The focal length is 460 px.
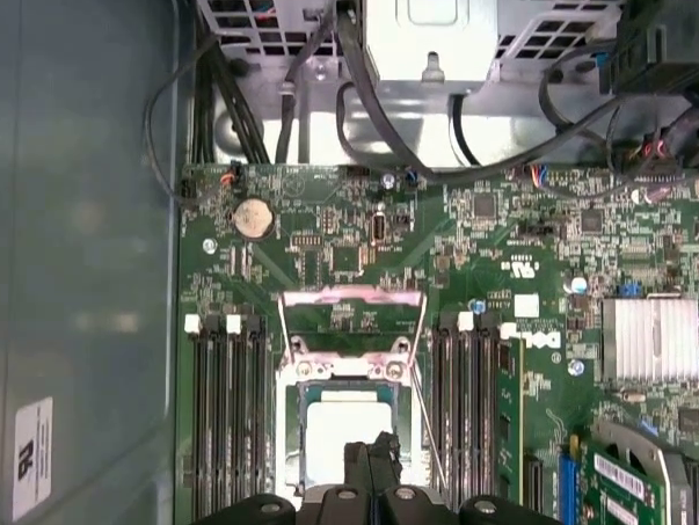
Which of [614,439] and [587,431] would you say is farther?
[587,431]

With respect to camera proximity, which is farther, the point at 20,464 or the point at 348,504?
the point at 20,464

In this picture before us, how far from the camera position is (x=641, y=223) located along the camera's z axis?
0.25 meters

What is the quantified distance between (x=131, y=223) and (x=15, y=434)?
98 mm

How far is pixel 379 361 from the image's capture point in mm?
241

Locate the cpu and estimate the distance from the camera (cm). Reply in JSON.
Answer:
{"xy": [339, 418], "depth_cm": 23.4}

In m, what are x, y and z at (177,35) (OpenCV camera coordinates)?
(-0.091, -0.121, 0.243)

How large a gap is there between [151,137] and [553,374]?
0.23 metres

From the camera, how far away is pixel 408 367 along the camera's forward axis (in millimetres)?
242

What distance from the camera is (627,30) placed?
199 mm

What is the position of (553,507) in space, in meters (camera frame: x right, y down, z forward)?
(0.109, 0.131, 0.242)

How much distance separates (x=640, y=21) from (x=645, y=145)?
78 mm

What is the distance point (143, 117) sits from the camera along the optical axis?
0.21 m

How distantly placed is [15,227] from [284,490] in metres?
0.18

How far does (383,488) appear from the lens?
116mm

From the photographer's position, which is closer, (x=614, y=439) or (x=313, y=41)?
(x=614, y=439)

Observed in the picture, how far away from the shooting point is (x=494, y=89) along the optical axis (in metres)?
0.27

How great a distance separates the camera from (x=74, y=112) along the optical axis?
0.501 ft

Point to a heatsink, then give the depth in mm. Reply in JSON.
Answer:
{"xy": [653, 337], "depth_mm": 240}
